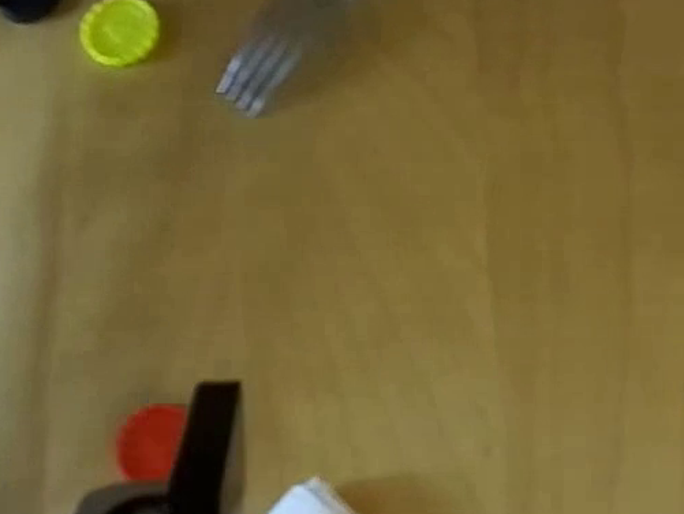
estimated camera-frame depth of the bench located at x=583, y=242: 37.9 cm
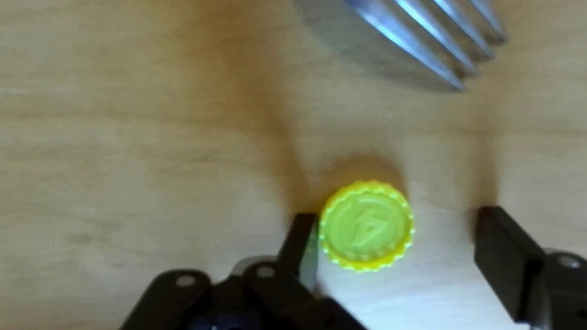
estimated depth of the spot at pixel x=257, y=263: 12.4 cm
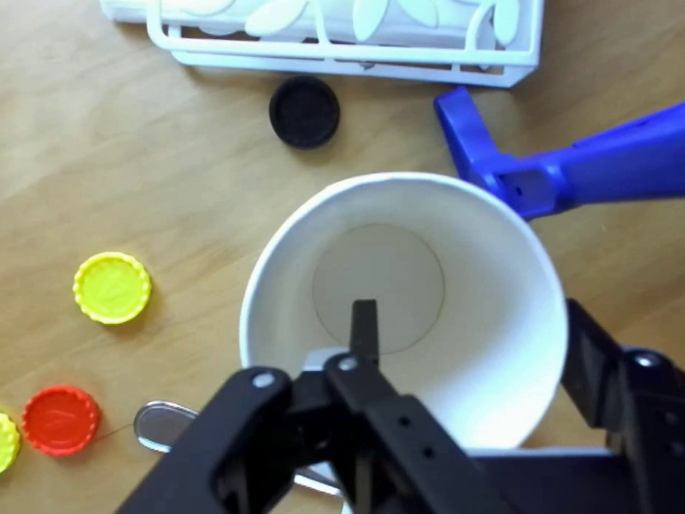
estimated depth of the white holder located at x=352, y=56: 20.5 cm
